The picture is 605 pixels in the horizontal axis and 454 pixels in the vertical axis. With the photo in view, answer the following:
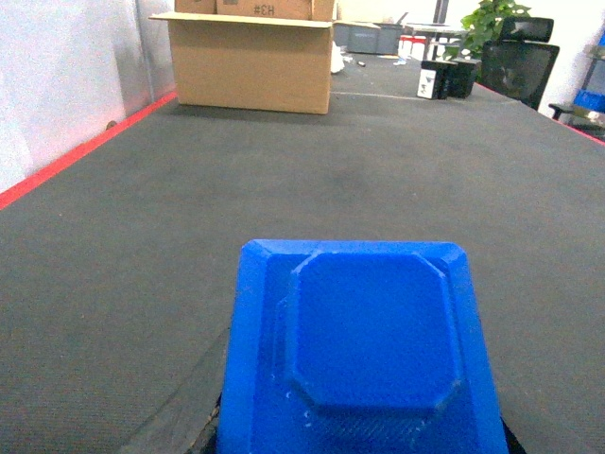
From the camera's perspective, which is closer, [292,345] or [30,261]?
[292,345]

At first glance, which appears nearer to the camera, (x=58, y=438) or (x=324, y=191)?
(x=58, y=438)

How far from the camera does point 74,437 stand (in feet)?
0.947

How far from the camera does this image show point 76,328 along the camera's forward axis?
1.230 ft

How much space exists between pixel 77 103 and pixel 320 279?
96.5 cm

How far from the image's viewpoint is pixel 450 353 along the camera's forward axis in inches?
2.53

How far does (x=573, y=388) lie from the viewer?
34.3 centimetres

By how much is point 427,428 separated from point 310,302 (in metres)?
0.028

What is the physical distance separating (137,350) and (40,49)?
26.38 inches

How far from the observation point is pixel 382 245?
7.2 centimetres

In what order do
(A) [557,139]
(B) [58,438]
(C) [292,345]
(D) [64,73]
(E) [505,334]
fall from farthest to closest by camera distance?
1. (A) [557,139]
2. (D) [64,73]
3. (E) [505,334]
4. (B) [58,438]
5. (C) [292,345]

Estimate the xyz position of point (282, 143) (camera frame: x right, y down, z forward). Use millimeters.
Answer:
(-69, -221, 903)

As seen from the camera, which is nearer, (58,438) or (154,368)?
(58,438)

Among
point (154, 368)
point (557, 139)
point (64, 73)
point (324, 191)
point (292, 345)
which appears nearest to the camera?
point (292, 345)

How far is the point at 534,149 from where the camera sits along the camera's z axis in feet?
3.233

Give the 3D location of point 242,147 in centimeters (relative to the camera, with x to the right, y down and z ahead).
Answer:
(-15.7, -20.4, 86.9)

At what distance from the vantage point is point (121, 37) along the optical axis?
0.985 meters

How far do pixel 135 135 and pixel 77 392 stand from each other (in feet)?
2.364

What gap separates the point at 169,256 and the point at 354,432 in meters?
0.464

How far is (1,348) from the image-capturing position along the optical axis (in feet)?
1.148

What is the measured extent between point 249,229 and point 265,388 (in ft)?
1.645

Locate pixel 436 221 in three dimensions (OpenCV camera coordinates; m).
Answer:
(0.198, -0.023, 0.609)

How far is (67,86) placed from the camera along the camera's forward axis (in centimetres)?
79.0
